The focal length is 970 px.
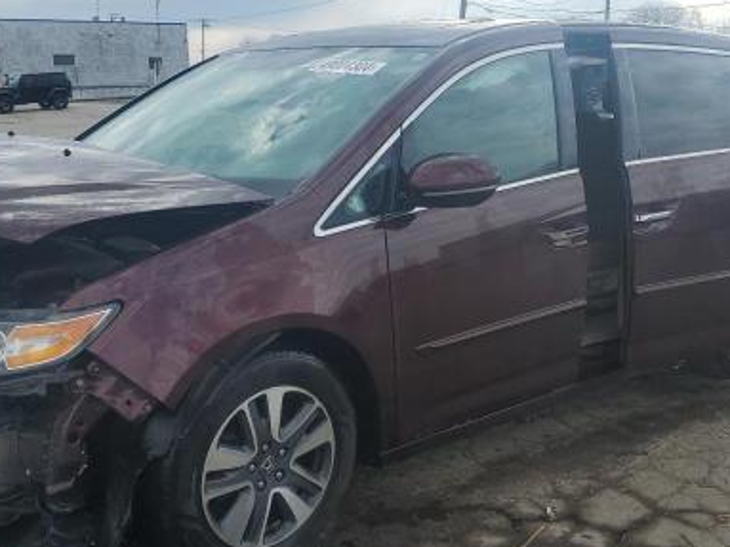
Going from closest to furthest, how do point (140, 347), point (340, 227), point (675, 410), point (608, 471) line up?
point (140, 347) < point (340, 227) < point (608, 471) < point (675, 410)

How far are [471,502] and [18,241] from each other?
2050 millimetres

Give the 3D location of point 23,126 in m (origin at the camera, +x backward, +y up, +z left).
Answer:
(-30.02, 4.52, 10.54)

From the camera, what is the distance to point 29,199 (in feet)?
9.56

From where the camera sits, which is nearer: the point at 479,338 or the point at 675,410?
the point at 479,338

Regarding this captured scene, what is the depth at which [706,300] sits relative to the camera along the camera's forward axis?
467 centimetres

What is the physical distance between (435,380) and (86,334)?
137 cm

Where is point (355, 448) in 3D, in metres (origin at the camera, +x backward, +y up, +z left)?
(-3.40, -0.62, 0.03)

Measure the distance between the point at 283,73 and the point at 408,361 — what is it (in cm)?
141

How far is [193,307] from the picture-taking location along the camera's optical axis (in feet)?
9.48

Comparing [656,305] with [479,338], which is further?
[656,305]

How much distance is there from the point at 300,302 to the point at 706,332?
8.18ft

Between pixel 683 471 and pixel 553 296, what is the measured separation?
986 millimetres

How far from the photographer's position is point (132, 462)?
283 centimetres

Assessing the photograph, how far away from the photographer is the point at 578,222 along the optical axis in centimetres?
399

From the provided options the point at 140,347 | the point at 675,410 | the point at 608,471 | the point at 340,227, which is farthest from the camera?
the point at 675,410

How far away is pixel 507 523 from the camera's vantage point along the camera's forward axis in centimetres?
363

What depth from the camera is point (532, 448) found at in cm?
439

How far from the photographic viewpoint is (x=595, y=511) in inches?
147

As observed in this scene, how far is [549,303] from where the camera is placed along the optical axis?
3934mm

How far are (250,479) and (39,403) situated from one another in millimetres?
720

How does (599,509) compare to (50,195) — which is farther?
(599,509)

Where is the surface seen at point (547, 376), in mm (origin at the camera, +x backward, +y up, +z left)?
(-4035, -430, -761)
